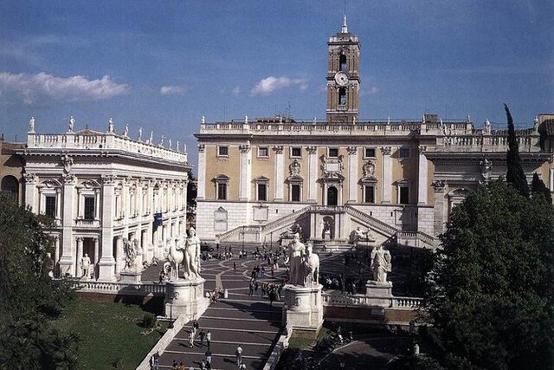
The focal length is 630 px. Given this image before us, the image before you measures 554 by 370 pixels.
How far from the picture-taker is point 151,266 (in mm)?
52031

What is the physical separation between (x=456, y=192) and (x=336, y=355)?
16.5 metres

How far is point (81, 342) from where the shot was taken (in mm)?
29156

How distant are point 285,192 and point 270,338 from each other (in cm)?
3837

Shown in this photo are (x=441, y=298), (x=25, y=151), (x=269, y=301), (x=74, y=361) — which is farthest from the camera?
(x=25, y=151)

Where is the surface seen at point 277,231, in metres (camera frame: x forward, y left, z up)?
(64.69, -0.04, -4.77)

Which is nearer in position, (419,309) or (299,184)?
(419,309)

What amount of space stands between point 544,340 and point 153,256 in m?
38.9

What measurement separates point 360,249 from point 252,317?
28.2 metres

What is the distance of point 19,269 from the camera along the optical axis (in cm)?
2869

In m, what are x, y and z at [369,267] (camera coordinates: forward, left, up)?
(49.66, -7.22, -6.44)

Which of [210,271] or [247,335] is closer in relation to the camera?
[247,335]

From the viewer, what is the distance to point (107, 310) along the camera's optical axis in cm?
3484

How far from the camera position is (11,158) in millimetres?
45812

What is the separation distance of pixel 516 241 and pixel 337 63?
51741mm

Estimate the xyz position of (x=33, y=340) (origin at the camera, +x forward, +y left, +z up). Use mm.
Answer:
(19250, 7399, -4731)

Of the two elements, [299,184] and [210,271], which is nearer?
[210,271]

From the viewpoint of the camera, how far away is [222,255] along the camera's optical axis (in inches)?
2205

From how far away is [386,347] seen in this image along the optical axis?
29703 millimetres

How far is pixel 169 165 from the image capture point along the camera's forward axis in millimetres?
59781

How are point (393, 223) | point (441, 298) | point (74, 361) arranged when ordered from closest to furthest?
point (74, 361) → point (441, 298) → point (393, 223)

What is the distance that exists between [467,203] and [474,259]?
3870 mm

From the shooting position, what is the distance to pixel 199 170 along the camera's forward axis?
6856 centimetres
